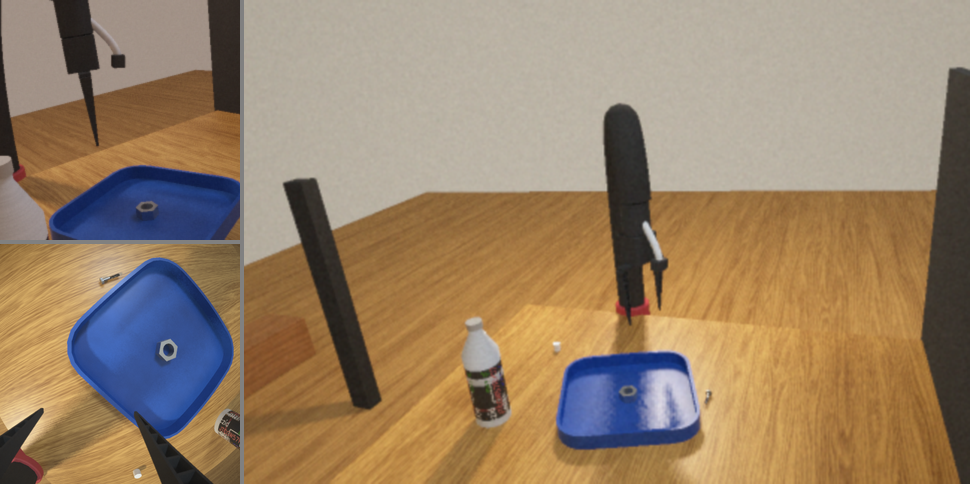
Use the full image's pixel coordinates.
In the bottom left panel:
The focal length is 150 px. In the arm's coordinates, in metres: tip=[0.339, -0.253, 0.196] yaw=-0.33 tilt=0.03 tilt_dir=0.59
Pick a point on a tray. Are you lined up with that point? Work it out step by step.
Tray: pixel (135, 337)
Going straight down, the gripper lands at: (91, 385)
Offset right in the image ≈ 0.070 m
Offset up in the image ≈ 0.079 m
Image right, in the arm's axes = (cos(yaw), sin(yaw)) = (cos(-0.33), sin(-0.33)) = (0.946, -0.324)
Image up, in the arm's axes = (-sin(yaw), cos(yaw)) = (0.324, 0.946)
Move = offset right · image right + offset up · image up = 0.070 · (0.946, -0.324) + 0.079 · (0.324, 0.946) = (0.092, 0.052) m
Target = tip + move = (0.339, -0.253) + (0.092, 0.052) = (0.431, -0.201) m
Distance to move = √(0.092² + 0.052²) = 0.106 m
Lined up (within 0.02 m)? 0.106 ≥ 0.02, so no
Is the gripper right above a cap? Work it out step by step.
Cap: pixel (136, 473)
Going straight down, the gripper lands at: (91, 385)
Offset right in the image ≈ 0.098 m
Offset up in the image ≈ -0.199 m
Image right, in the arm's axes = (cos(yaw), sin(yaw)) = (cos(-0.33), sin(-0.33)) = (0.946, -0.324)
Image up, in the arm's axes = (-sin(yaw), cos(yaw)) = (0.324, 0.946)
Move = offset right · image right + offset up · image up = 0.098 · (0.946, -0.324) + (-0.199) · (0.324, 0.946) = (0.028, -0.220) m
Target = tip + move = (0.339, -0.253) + (0.028, -0.220) = (0.367, -0.473) m
Distance to move = √(0.028² + (-0.220)²) = 0.222 m
Lined up (within 0.02 m)? 0.222 ≥ 0.02, so no
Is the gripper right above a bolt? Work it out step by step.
Bolt: pixel (108, 278)
Going straight down, the gripper lands at: (91, 385)
Offset right in the image ≈ 0.024 m
Offset up in the image ≈ 0.179 m
Image right, in the arm's axes = (cos(yaw), sin(yaw)) = (cos(-0.33), sin(-0.33)) = (0.946, -0.324)
Image up, in the arm's axes = (-sin(yaw), cos(yaw)) = (0.324, 0.946)
Move = offset right · image right + offset up · image up = 0.024 · (0.946, -0.324) + 0.179 · (0.324, 0.946) = (0.081, 0.162) m
Target = tip + move = (0.339, -0.253) + (0.081, 0.162) = (0.420, -0.091) m
Distance to move = √(0.081² + 0.162²) = 0.181 m
Lined up (within 0.02 m)? 0.181 ≥ 0.02, so no
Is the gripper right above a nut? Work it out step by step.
Nut: pixel (171, 352)
Going straight down, the gripper lands at: (91, 385)
Offset right in the image ≈ 0.133 m
Offset up in the image ≈ 0.058 m
Image right, in the arm's axes = (cos(yaw), sin(yaw)) = (cos(-0.33), sin(-0.33)) = (0.946, -0.324)
Image up, in the arm's axes = (-sin(yaw), cos(yaw)) = (0.324, 0.946)
Move = offset right · image right + offset up · image up = 0.133 · (0.946, -0.324) + 0.058 · (0.324, 0.946) = (0.145, 0.012) m
Target = tip + move = (0.339, -0.253) + (0.145, 0.012) = (0.484, -0.241) m
Distance to move = √(0.145² + 0.012²) = 0.145 m
Lined up (within 0.02 m)? 0.145 ≥ 0.02, so no
